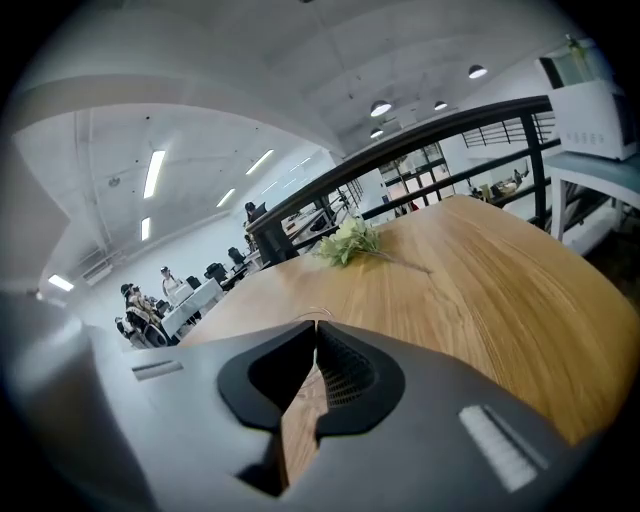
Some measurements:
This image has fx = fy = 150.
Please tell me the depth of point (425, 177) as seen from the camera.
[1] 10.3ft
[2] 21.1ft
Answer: 2
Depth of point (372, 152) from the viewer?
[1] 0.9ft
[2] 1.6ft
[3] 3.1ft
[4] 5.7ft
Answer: 2
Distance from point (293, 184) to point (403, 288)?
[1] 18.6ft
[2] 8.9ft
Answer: 1
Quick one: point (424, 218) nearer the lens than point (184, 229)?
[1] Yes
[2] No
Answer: 1
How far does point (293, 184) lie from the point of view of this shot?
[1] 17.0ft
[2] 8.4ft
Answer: 1
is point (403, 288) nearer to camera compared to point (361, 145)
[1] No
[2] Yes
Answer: 2
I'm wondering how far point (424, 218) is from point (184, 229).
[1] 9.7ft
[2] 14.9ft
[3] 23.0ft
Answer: 3
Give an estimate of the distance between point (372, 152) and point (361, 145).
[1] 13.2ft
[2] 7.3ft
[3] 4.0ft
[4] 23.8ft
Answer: 4
